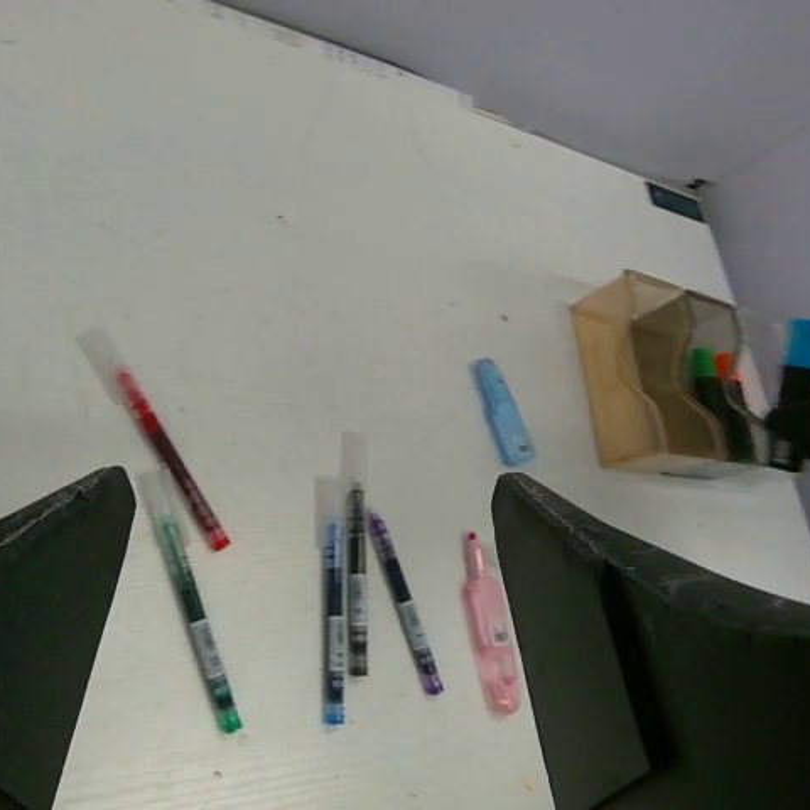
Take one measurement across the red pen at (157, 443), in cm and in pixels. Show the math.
True size ≈ 14.3 cm
Edges: (88, 331), (222, 549)
Apparent size = √((222 − 88)² + (549 − 331)²) = 256 px
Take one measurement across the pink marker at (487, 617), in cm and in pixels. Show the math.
True size ≈ 11.8 cm
Edges: (471, 532), (507, 714)
Apparent size = √((507 − 471)² + (714 − 532)²) = 186 px
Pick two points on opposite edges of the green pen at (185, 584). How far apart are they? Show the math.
True size ≈ 14.1 cm
Edges: (150, 473), (233, 731)
Apparent size = √((233 − 150)² + (731 − 473)²) = 271 px
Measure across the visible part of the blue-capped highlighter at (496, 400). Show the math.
True size ≈ 8.4 cm
Edges: (480, 360), (522, 463)
Apparent size = √((522 − 480)² + (463 − 360)²) = 111 px
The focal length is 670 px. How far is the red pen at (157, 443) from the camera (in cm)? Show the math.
Depth = focal length × true size ÷ apparent size = 670 × 14.3 ÷ 256 = 37.4 cm
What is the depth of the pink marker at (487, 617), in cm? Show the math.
Depth = focal length × true size ÷ apparent size = 670 × 11.8 ÷ 186 = 42.5 cm
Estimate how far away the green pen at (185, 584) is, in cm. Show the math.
Depth = focal length × true size ÷ apparent size = 670 × 14.1 ÷ 271 = 34.9 cm
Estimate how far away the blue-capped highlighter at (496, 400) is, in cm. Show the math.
Depth = focal length × true size ÷ apparent size = 670 × 8.4 ÷ 111 = 50.7 cm
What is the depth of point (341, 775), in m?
0.362
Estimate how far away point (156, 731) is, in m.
0.323
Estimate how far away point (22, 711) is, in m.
0.100
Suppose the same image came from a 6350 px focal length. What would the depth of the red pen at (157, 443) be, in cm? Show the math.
Depth = focal length × true size ÷ apparent size = 6350 × 14.3 ÷ 256 = 354.7 cm
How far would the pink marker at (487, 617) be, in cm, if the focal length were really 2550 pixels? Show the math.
Depth = focal length × true size ÷ apparent size = 2550 × 11.8 ÷ 186 = 161.8 cm
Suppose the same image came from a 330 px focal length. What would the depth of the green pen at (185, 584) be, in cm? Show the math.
Depth = focal length × true size ÷ apparent size = 330 × 14.1 ÷ 271 = 17.2 cm
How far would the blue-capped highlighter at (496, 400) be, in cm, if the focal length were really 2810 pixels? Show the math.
Depth = focal length × true size ÷ apparent size = 2810 × 8.4 ÷ 111 = 212.6 cm
